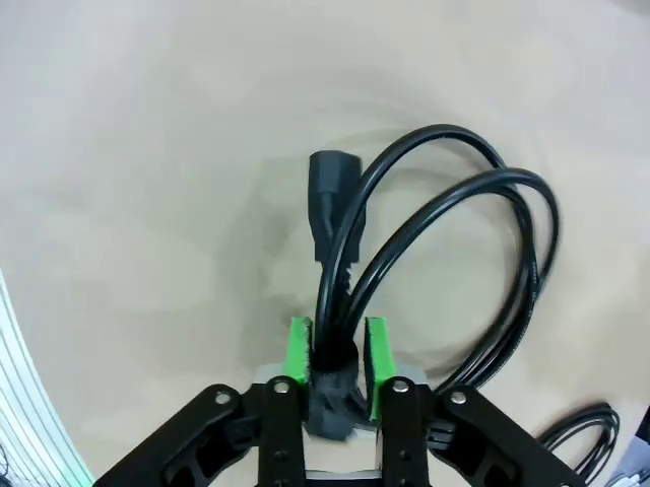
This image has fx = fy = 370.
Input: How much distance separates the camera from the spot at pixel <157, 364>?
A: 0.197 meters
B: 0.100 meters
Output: A
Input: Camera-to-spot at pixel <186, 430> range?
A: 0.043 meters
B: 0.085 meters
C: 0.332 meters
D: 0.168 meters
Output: B
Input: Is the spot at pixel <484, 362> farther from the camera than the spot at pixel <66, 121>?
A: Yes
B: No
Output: A
